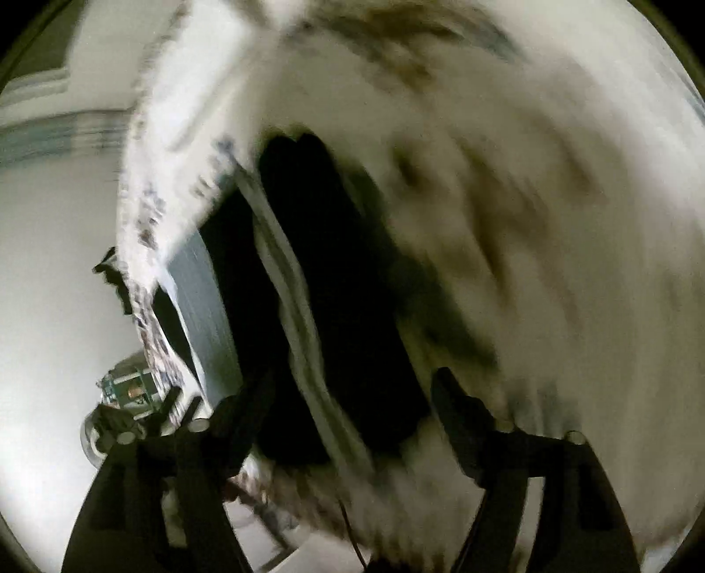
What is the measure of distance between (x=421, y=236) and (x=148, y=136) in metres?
0.303

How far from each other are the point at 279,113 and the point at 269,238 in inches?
2.57

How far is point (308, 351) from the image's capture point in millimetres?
133

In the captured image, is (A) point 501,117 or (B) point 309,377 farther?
(B) point 309,377

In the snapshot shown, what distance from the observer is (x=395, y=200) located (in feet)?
0.306

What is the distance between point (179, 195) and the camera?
17.2 centimetres

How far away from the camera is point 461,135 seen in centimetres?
7.5

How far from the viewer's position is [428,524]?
0.122 m

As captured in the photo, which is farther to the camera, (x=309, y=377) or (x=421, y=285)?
(x=309, y=377)

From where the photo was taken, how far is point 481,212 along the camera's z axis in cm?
8.0

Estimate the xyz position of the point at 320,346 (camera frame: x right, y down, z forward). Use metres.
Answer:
(-0.013, 0.023, 0.129)

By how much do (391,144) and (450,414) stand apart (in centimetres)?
9.8

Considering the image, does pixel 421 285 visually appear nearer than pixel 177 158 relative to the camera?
Yes

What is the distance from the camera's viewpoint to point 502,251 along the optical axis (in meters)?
0.079

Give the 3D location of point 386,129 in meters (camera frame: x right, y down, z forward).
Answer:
(0.015, -0.063, 0.088)

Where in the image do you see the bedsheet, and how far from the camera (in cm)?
(551, 221), 6.7 cm

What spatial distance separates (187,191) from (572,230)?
22.1 cm

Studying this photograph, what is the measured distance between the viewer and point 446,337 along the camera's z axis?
9.6 cm
